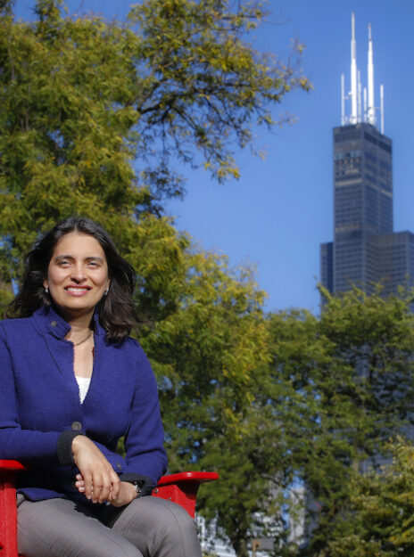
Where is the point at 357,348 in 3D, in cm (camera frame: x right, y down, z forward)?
(452, 212, 2534)

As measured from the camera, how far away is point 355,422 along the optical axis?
23.1 metres

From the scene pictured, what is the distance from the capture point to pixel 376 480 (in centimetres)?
1778

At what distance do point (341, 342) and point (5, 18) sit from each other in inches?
674

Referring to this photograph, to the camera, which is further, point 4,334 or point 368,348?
point 368,348

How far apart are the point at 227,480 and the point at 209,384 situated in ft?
33.3

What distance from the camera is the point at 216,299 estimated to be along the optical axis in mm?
10977

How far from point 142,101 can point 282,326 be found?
14878 millimetres

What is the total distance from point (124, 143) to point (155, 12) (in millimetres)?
2555

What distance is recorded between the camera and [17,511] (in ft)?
8.18

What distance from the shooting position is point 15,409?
2605mm

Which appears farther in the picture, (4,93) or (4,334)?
(4,93)

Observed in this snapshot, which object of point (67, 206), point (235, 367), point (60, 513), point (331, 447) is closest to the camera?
point (60, 513)

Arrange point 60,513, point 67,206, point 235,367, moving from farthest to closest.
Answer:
point 235,367
point 67,206
point 60,513

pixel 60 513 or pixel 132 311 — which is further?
pixel 132 311

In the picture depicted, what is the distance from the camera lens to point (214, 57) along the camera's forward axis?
11742 mm

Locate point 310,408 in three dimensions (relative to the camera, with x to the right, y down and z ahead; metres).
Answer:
(2.85, 3.57, 23.12)

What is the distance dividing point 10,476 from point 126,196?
797cm

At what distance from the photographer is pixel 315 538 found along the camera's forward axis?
23.2 m

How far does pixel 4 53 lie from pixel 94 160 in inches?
81.6

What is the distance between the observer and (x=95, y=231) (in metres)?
2.94

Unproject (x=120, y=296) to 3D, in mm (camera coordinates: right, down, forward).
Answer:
(-313, 65, 3061)

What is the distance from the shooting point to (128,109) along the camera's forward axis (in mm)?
10461
